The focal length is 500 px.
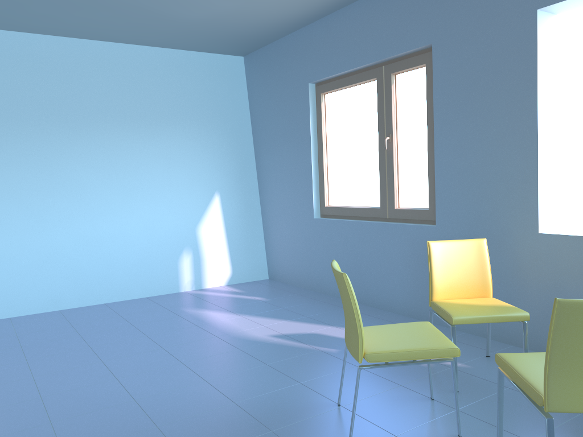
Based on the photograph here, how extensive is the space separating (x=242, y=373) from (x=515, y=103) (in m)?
2.24

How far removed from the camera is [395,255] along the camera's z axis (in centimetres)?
392

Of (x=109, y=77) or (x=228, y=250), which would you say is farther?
(x=228, y=250)

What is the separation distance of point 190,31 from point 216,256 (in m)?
2.23

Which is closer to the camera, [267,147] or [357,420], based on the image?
[357,420]

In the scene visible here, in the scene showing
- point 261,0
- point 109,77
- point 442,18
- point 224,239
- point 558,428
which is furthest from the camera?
point 224,239

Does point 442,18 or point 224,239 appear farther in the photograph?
point 224,239

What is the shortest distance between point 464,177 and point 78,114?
3482mm

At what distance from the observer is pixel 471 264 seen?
113 inches

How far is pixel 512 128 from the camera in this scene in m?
3.02

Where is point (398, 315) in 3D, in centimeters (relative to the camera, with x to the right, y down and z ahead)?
(83, 75, 392)

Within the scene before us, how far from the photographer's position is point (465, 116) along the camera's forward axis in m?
3.29

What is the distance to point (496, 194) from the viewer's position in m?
3.14

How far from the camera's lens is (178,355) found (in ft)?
10.5

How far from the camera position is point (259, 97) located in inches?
216

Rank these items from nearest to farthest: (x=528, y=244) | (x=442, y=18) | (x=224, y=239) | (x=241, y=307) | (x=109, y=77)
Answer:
(x=528, y=244) < (x=442, y=18) < (x=241, y=307) < (x=109, y=77) < (x=224, y=239)

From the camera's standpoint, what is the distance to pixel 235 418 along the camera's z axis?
91.1 inches

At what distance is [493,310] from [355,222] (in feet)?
6.12

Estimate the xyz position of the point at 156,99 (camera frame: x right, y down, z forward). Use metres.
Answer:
(-1.37, -1.20, 5.11)

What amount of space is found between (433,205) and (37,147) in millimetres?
3431

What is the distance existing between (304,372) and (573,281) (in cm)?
157

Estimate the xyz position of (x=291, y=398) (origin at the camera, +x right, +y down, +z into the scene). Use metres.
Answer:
(0.00, 0.89, 2.51)

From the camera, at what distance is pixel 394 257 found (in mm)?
3939
